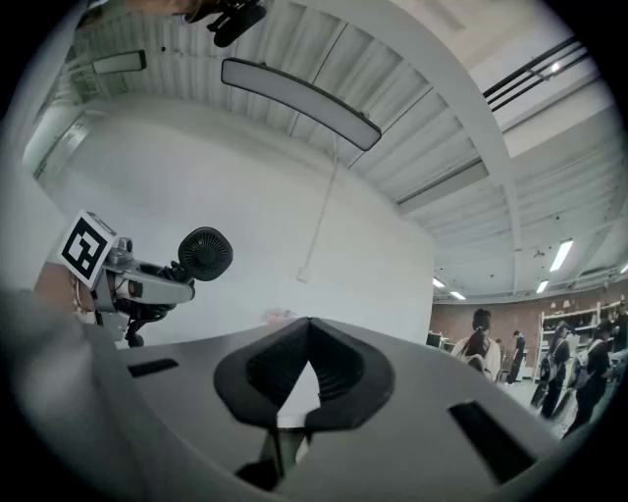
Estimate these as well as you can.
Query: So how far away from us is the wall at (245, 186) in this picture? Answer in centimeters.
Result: 96.3
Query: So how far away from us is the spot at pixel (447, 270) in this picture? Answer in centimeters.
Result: 265.9
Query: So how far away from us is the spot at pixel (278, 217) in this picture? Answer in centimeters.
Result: 101.5
